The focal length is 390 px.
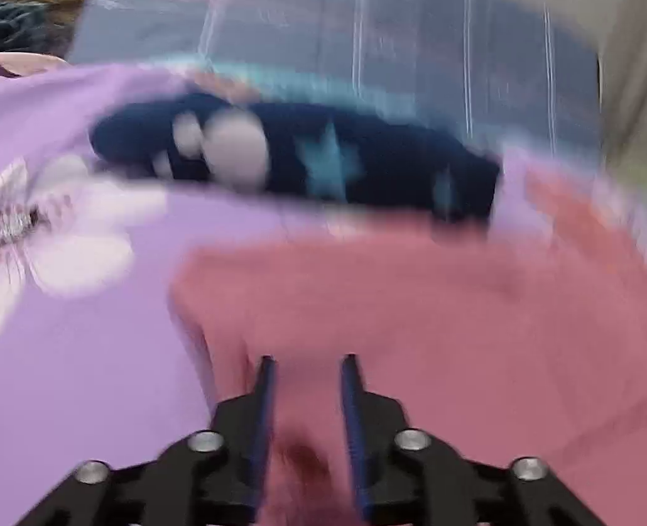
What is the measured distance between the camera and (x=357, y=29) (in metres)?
0.745

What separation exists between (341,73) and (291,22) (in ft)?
0.510

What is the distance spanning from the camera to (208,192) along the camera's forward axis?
1.042 ft

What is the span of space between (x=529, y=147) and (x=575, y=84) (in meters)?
0.352

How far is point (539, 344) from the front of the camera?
0.764 ft

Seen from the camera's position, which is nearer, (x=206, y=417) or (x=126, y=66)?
(x=206, y=417)

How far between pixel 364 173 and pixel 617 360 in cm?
26.4

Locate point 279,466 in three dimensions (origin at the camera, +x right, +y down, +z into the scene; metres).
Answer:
(-0.017, 0.081, 0.138)

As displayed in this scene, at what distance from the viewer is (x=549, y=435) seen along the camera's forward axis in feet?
0.591

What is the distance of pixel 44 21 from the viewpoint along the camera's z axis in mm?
565

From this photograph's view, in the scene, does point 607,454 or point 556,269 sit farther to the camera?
point 556,269

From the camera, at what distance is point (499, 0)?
850mm

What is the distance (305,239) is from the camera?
25.8cm

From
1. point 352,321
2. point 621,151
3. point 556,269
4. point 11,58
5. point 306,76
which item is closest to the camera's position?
point 352,321

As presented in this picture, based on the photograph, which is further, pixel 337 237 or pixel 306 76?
pixel 306 76

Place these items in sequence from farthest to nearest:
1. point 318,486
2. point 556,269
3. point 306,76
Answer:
point 306,76
point 556,269
point 318,486

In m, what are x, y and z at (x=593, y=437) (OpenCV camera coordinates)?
(0.173, 0.109, 0.183)

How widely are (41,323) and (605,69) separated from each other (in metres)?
1.915

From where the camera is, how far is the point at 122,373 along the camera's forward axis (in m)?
0.158

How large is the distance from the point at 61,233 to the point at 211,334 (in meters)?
0.154

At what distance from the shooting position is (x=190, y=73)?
51.4 centimetres

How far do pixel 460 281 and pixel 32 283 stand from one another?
281 millimetres

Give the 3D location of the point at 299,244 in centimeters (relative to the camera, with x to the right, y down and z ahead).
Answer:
(-1.5, -1.2, 24.6)
